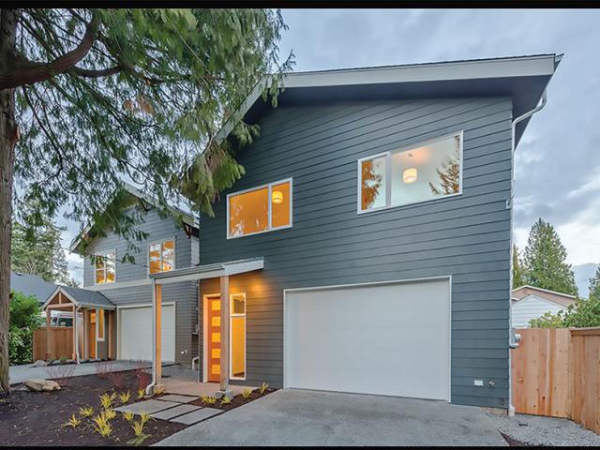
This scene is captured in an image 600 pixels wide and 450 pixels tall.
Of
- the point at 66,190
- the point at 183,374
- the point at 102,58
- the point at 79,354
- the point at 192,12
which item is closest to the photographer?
the point at 192,12

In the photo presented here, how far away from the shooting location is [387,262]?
6094 millimetres

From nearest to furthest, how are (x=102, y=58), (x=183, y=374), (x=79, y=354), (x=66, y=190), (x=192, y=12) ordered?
(x=192, y=12) → (x=102, y=58) → (x=66, y=190) → (x=183, y=374) → (x=79, y=354)

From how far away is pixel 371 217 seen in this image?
638 centimetres

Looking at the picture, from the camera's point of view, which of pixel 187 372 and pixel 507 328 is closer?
pixel 507 328

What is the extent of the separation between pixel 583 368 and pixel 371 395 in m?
3.08

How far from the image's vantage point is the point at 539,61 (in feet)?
16.2

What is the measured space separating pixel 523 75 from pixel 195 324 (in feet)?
35.3

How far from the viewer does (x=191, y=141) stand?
5840mm

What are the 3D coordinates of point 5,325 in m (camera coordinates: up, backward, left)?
(-1.81, -6.21, 5.29)

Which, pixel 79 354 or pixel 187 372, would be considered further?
pixel 79 354

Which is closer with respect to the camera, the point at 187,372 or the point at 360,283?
the point at 360,283

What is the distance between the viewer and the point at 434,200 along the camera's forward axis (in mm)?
5812

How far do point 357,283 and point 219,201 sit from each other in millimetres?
4001

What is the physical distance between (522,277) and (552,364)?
2429 centimetres

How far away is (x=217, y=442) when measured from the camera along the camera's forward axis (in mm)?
4047

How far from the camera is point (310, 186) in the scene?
712 centimetres

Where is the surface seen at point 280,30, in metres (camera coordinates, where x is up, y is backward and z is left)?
(2.89, -5.15, 0.29)

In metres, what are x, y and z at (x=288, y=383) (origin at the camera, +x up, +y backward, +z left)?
(-3.16, -6.90, 0.23)

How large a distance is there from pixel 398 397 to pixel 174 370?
7.13 meters

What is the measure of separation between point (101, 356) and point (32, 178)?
8821 millimetres

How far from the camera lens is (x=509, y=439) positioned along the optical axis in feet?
13.4

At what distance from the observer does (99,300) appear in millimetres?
13258
